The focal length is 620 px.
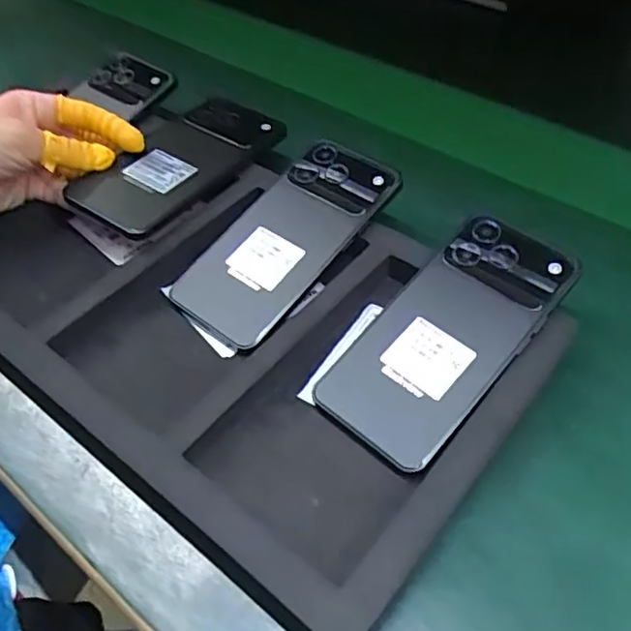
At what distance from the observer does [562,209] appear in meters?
0.456

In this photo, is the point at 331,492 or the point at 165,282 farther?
the point at 165,282

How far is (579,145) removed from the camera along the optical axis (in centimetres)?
47.6

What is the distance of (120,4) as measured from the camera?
0.815m

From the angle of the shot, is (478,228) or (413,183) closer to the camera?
(478,228)

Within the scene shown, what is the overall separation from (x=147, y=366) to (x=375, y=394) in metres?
0.134

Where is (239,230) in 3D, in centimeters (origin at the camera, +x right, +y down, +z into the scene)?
(-5.1, -5.7, 41.5)

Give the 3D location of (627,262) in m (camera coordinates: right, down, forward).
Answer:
(0.205, -0.035, 0.404)

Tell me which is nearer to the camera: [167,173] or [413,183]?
[167,173]

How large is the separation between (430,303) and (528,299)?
0.054 meters

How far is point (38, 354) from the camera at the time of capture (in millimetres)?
346

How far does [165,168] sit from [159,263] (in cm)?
6.9

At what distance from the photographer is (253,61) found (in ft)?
2.356

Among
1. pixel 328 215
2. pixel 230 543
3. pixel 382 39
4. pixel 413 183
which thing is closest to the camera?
pixel 230 543

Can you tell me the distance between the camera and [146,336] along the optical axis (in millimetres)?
382

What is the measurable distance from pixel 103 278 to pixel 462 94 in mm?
358

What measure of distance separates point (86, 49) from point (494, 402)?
48.0 cm

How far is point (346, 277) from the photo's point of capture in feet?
1.294

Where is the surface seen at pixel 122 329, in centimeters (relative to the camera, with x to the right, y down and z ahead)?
(-12.0, 0.9, 38.3)

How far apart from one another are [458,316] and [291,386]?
102 millimetres

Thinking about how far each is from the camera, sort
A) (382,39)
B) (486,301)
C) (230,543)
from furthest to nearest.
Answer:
(382,39) → (486,301) → (230,543)

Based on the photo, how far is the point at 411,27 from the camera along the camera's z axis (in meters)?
0.815

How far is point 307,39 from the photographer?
66.1 cm
